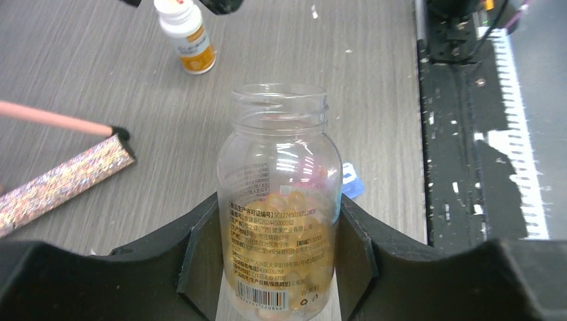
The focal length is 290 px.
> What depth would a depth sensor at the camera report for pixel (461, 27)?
41.6 cm
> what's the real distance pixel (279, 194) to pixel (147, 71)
39.8 cm
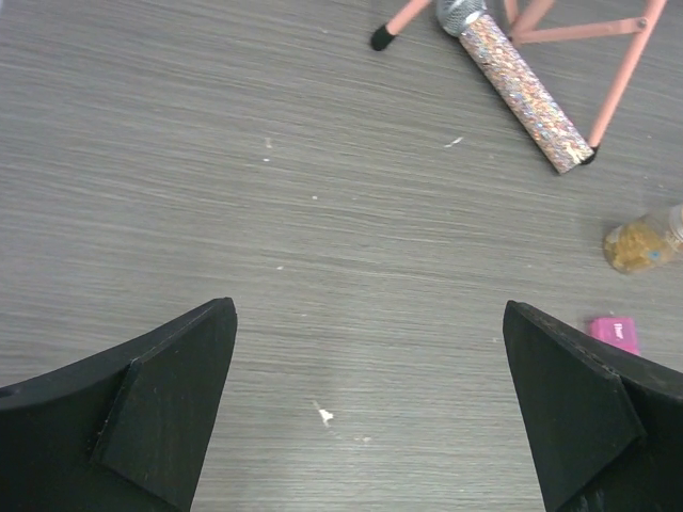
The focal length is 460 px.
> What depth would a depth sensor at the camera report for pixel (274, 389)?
37.1 cm
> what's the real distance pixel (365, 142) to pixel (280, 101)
9.0 cm
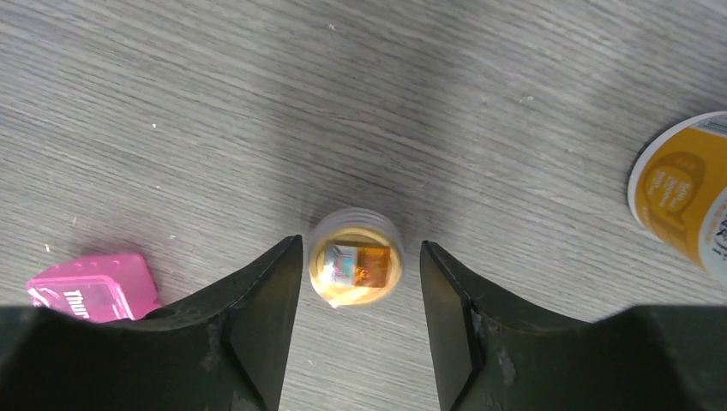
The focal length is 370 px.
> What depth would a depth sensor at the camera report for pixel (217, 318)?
7.1 cm
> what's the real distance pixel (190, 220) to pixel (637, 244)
19.0 cm
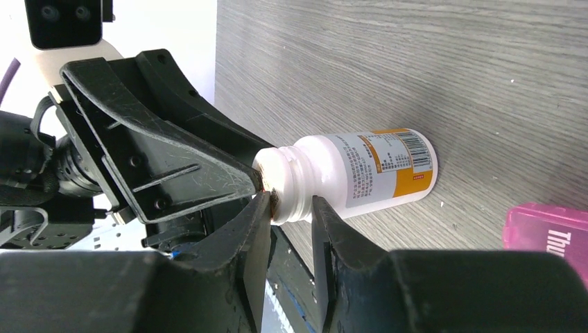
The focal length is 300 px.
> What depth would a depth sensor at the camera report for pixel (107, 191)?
18.6 cm
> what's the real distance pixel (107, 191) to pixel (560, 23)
24.9 cm
